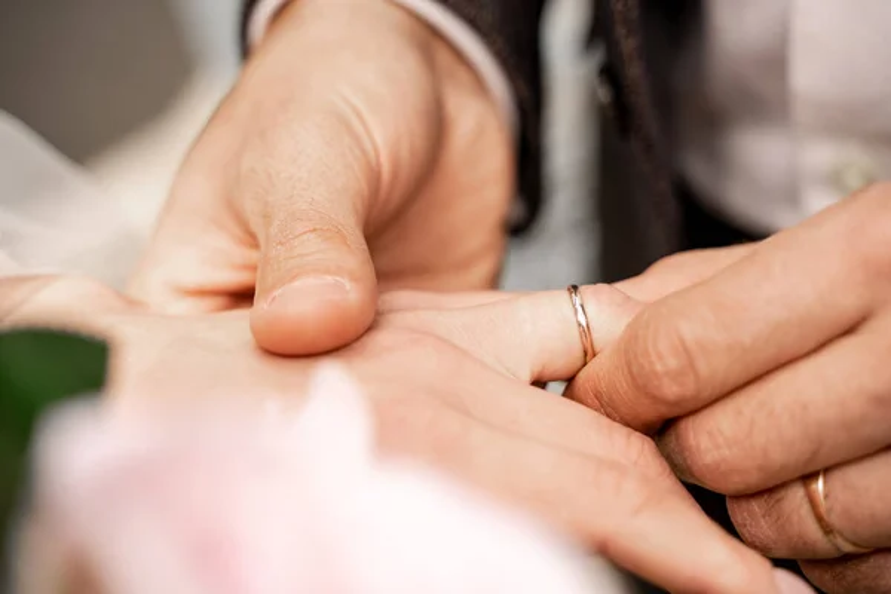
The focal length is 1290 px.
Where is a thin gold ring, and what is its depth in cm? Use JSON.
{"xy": [823, 517], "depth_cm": 28.0}
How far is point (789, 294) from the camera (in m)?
0.272
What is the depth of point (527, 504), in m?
0.260
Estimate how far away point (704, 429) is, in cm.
28.6
